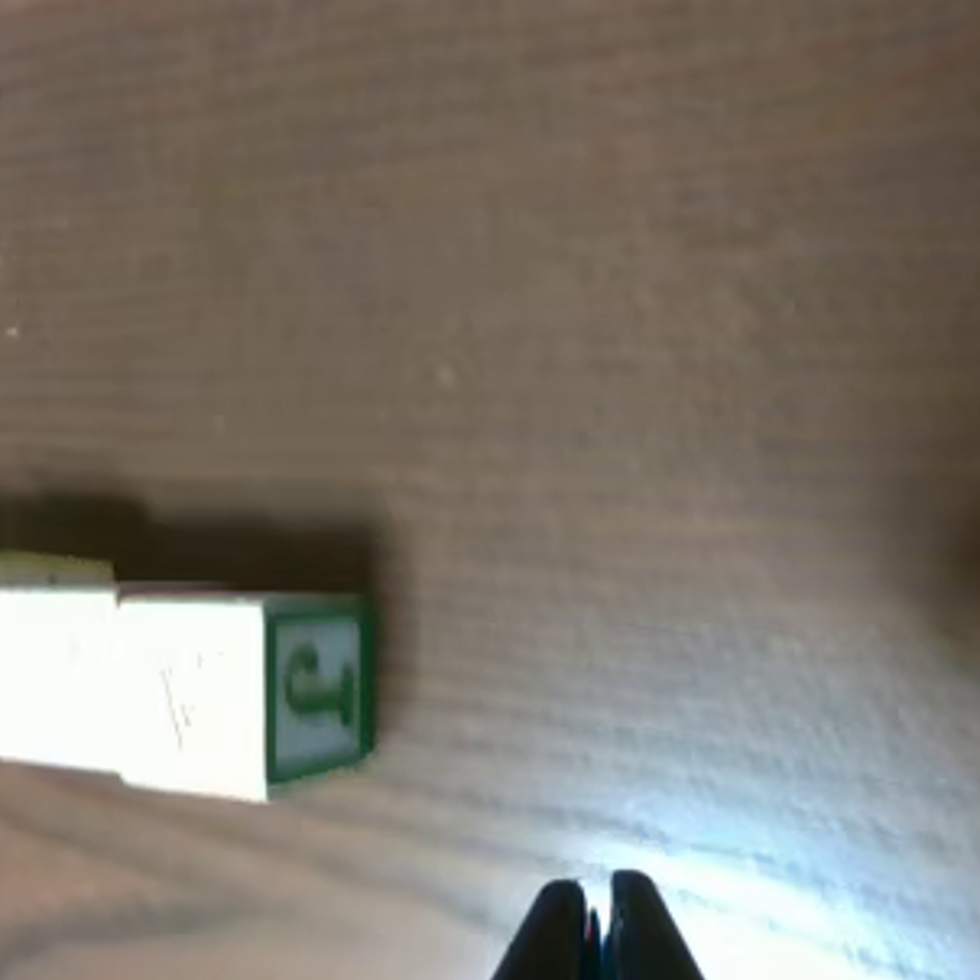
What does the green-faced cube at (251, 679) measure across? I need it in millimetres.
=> 41 millimetres
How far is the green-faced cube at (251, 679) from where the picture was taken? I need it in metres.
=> It's about 0.160 metres away.
